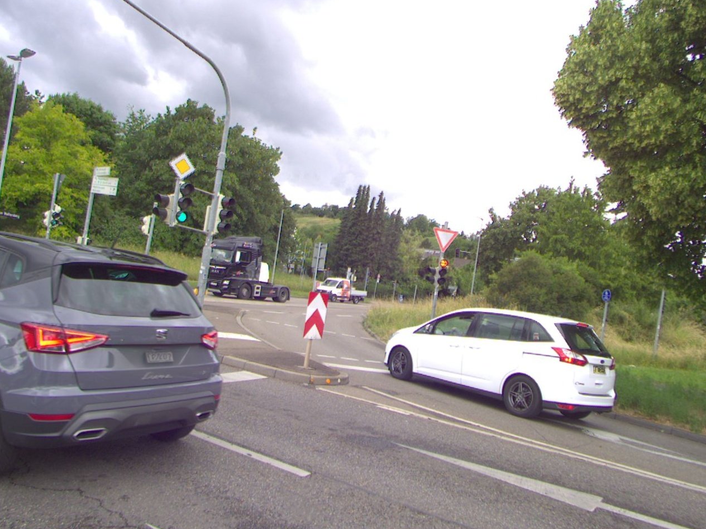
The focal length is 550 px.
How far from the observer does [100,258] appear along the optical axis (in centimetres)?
4438

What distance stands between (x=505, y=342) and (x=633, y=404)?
383 cm

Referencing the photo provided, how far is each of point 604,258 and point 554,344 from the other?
27.6m

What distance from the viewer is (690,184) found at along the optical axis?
944 cm

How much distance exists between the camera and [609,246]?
3347cm

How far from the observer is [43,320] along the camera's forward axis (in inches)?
130

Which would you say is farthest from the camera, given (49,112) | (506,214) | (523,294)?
(49,112)

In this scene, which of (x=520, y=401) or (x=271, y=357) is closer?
(x=520, y=401)

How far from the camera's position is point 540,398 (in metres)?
8.36

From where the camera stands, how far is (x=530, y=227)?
144 feet

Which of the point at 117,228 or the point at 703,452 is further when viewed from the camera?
the point at 117,228

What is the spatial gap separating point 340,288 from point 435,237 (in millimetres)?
36255

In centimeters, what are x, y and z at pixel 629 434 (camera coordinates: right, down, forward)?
(438, 260, 866)

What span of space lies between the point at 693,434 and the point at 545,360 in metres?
3.35

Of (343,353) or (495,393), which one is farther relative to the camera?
(343,353)

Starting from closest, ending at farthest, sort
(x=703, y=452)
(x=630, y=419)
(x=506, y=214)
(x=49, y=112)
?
1. (x=703, y=452)
2. (x=630, y=419)
3. (x=506, y=214)
4. (x=49, y=112)

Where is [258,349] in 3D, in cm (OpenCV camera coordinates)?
(-198, 171, 1146)

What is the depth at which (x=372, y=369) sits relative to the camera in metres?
11.7

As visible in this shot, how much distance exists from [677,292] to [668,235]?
167 centimetres

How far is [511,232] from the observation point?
4438 cm

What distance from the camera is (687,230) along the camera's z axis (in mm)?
11222

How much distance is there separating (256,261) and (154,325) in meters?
31.1

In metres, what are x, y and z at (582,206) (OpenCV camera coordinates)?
(14.67, -3.54, 35.52)
